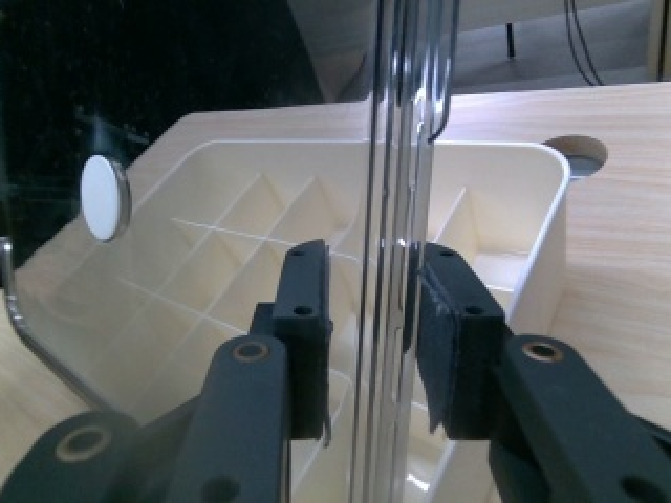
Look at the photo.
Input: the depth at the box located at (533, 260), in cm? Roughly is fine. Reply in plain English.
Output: Seen from the camera, the box located at (533, 260) lies at a depth of 18 centimeters.
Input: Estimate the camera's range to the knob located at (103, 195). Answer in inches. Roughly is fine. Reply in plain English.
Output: From the lens, the knob located at (103, 195) is about 9 inches away.
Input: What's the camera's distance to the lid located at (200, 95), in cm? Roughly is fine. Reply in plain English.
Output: From where the picture was taken, the lid located at (200, 95) is about 17 centimeters away.
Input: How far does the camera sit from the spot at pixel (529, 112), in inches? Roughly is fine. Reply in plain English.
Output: The camera sees the spot at pixel (529, 112) at a depth of 14 inches.
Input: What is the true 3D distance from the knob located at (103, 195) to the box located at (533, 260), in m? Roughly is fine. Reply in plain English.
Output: A string stretched from the knob located at (103, 195) to the box located at (533, 260) would measure 0.20 meters.
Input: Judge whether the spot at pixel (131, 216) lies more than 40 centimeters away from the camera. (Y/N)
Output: N
